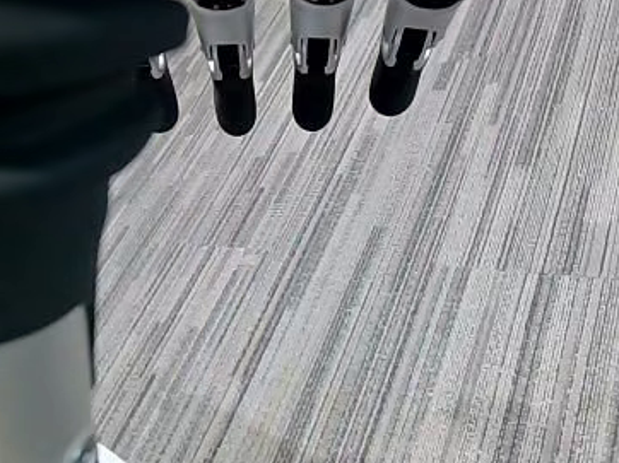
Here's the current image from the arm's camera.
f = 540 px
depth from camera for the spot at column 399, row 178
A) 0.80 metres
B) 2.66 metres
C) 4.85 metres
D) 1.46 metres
A
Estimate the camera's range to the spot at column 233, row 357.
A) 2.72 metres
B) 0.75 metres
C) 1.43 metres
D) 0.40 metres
B
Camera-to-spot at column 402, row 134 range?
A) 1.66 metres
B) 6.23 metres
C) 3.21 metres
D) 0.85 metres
D
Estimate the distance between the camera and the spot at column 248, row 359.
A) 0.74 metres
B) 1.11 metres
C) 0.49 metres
A
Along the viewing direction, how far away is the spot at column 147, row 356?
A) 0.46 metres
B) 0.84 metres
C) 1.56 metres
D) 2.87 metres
B
